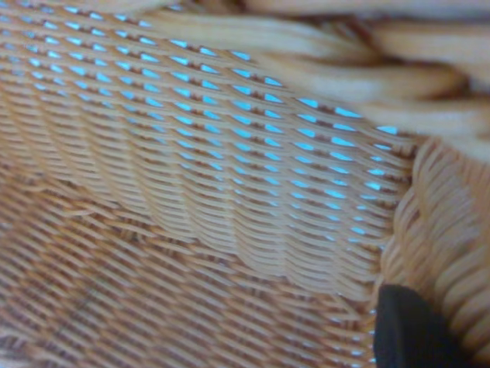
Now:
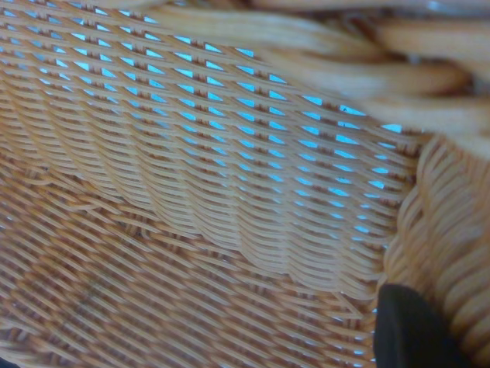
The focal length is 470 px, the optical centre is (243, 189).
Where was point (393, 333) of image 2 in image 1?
on the gripper
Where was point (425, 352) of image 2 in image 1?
on the gripper
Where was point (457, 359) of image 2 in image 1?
on the gripper
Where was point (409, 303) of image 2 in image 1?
on the gripper
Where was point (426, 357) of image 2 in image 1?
on the gripper
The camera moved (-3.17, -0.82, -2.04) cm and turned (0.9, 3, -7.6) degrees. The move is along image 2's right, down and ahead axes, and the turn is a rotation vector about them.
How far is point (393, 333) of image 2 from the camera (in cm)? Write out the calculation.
Same point in image 1: it moves with the camera, so can't triangulate
Depth by eye ≈ 10.4 cm
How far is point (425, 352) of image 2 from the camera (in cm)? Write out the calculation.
Same point in image 1: it moves with the camera, so can't triangulate
Depth by eye ≈ 9.1 cm
